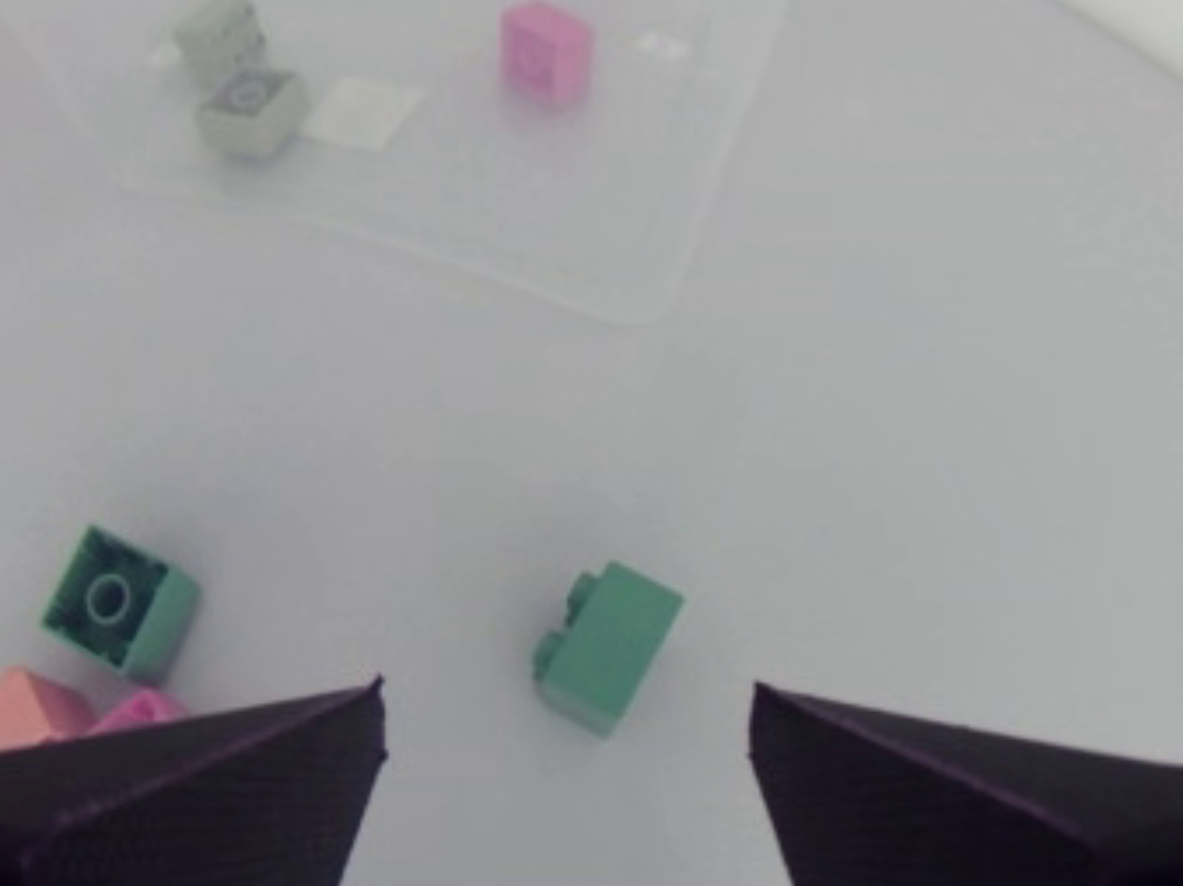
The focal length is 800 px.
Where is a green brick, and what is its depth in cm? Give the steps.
Pixel: (589, 660)
Opposite edges: (563, 711), (639, 573)
Size in the image = sqrt((639 - 563)**2 + (711 - 573)**2) = 158 px
Physical size ~ 3.4 cm
Distance from the camera = focal length * physical size / size in the image = 800 * 3.4 / 158 = 17.2 cm
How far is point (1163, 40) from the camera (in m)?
0.354
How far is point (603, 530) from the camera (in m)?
0.213
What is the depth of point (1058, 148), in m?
0.302
